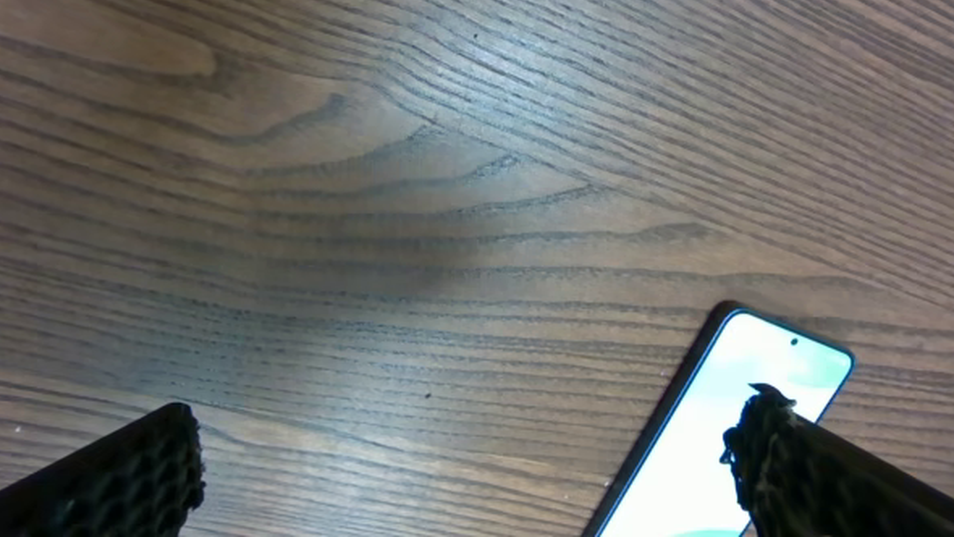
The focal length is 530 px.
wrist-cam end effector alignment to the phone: right by 0.101 meters, down by 0.138 meters
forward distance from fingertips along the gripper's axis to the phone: 0.095 meters
